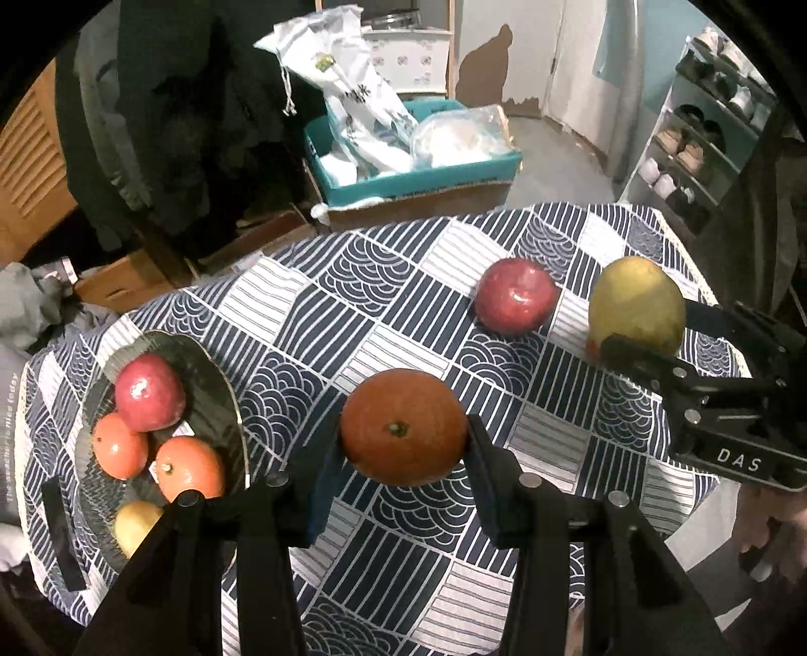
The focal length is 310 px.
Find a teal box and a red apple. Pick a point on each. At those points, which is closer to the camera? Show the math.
Teal box: pixel (419, 174), depth ≈ 42.2 cm
Red apple: pixel (517, 303), depth ≈ 23.5 cm
Compare the depths: 23.5 < 42.2
Answer: red apple
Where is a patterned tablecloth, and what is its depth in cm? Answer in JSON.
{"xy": [303, 323], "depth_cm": 25.9}
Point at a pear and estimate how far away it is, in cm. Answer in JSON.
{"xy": [636, 306], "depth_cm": 12.1}
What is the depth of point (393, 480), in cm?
9.5
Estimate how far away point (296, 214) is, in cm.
65.0
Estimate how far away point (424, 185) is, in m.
0.44
